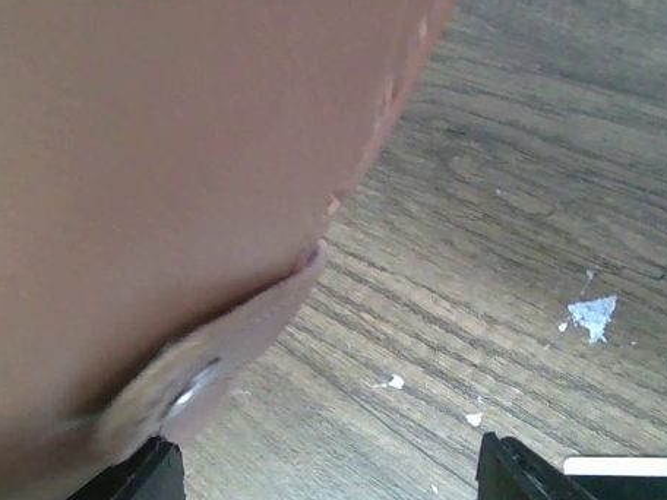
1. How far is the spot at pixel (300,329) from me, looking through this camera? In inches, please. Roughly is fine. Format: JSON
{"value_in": 10}
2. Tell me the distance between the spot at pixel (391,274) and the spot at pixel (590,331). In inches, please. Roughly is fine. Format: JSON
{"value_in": 3}
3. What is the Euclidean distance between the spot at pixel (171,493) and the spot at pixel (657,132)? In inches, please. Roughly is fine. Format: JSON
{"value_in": 8}
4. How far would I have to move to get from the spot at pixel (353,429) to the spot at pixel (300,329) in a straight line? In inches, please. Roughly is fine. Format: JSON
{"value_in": 2}
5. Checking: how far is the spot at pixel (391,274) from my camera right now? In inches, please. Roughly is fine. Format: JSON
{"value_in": 10}
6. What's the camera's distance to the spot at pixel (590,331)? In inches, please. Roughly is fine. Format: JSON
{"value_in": 8}
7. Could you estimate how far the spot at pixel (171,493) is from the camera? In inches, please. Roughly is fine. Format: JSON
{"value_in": 4}
